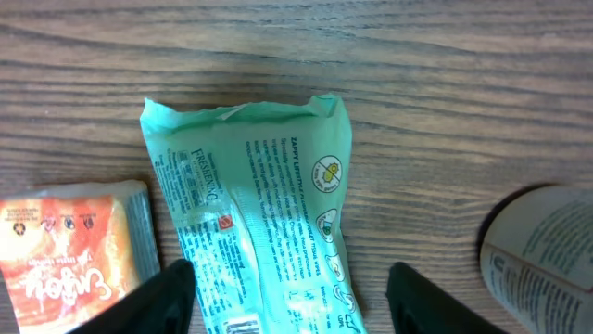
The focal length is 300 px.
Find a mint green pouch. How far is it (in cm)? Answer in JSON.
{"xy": [250, 159], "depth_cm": 10.3}
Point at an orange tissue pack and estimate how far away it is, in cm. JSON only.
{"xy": [79, 258], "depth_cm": 11.2}
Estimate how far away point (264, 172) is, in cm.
10.4
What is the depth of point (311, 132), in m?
0.100
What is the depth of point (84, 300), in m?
0.116
